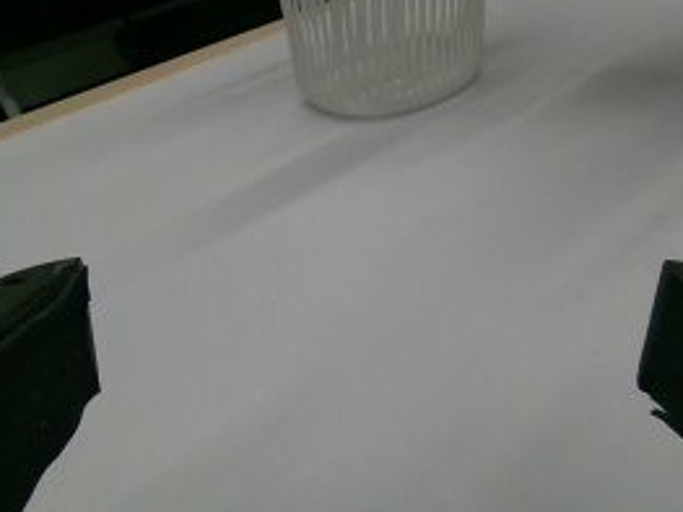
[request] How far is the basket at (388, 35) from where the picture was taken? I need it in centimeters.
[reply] Approx. 31.9 centimeters.
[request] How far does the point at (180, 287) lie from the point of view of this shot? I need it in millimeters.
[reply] Approx. 248 millimeters.
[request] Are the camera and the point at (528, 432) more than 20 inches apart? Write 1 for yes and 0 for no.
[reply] 0
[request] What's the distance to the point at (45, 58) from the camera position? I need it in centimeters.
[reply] Approx. 150.8 centimeters.
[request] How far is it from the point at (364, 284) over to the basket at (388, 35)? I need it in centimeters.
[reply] Approx. 15.9 centimeters.
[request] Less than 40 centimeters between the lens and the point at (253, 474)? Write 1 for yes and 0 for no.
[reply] 1
